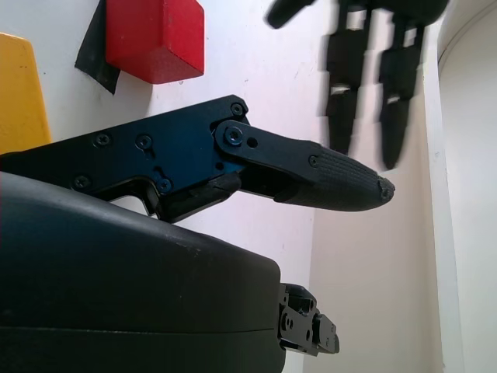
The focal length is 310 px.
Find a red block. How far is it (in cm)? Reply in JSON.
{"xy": [154, 35], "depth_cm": 17.4}
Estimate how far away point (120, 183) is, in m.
0.075
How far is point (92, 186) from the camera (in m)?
0.072
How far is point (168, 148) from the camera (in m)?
0.081
